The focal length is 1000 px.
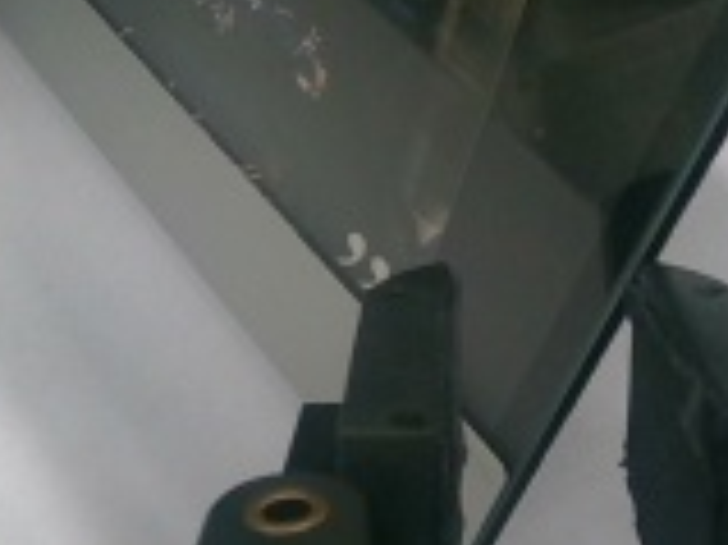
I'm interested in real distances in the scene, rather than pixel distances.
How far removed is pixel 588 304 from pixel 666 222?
12 mm

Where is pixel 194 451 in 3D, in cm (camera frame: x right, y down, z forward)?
(-2.6, 2.8, 15.9)

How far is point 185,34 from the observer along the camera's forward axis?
159 millimetres

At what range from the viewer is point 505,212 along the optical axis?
0.350 feet

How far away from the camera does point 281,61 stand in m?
0.14

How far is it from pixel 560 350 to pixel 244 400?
0.261 feet

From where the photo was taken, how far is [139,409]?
163mm

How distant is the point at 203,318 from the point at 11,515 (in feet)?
0.14

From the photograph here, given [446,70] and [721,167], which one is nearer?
[446,70]

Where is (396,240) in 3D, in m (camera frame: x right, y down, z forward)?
(0.004, -0.004, 0.125)

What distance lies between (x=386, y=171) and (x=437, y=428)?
2.31 inches

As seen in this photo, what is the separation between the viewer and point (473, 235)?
0.11m

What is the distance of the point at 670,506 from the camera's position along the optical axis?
79 mm

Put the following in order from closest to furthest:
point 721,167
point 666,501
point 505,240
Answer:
point 666,501 < point 505,240 < point 721,167

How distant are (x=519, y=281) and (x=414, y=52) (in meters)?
0.03

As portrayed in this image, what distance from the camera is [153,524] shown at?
152 millimetres

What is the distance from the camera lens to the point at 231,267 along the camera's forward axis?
0.558 feet

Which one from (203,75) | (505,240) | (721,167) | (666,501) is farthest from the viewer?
(721,167)

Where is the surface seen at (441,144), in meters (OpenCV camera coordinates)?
(0.010, -0.015, 0.120)

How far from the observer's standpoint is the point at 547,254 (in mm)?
96

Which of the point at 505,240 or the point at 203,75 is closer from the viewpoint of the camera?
the point at 505,240

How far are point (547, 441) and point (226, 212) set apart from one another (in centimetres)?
7.5

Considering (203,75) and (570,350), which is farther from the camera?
(203,75)
